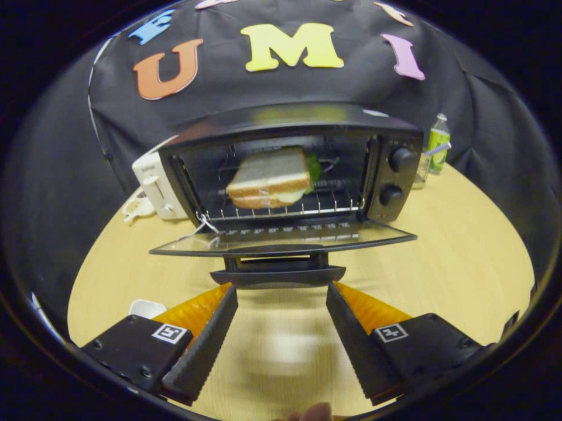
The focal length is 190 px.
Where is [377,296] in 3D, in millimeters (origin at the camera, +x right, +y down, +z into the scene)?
(119, 122, 187)

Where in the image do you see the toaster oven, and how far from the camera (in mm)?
[290,169], 262 mm

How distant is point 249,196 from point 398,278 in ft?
0.810

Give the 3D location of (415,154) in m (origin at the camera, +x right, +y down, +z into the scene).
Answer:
(0.182, -0.088, 0.196)

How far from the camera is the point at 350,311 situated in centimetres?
9.3

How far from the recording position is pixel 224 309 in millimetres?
107

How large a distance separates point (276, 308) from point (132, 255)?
30.2 cm

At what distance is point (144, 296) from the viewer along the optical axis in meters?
0.196

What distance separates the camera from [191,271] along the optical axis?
24.7 cm

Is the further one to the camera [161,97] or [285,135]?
[161,97]

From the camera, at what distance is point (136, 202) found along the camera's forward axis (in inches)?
16.61

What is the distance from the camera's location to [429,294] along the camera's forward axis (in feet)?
0.543

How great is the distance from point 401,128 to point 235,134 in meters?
0.206

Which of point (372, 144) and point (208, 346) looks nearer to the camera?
point (208, 346)

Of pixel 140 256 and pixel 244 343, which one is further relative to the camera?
pixel 140 256

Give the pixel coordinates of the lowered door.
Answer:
[284,238]

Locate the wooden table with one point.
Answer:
(460,257)

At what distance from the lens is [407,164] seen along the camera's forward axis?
0.668 feet

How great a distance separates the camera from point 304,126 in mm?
189

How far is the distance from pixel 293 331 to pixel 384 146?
0.273 m
